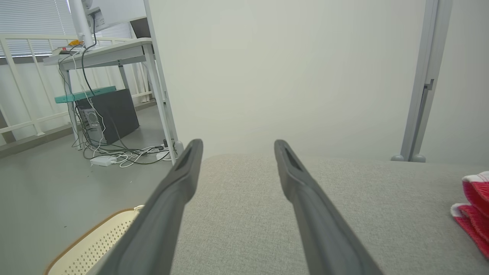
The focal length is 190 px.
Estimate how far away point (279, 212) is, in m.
0.303
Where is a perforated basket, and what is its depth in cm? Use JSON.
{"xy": [75, 261], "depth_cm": 50.1}
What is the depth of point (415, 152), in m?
0.656
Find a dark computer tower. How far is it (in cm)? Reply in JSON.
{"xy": [112, 103], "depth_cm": 174.6}
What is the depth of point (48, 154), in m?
1.748
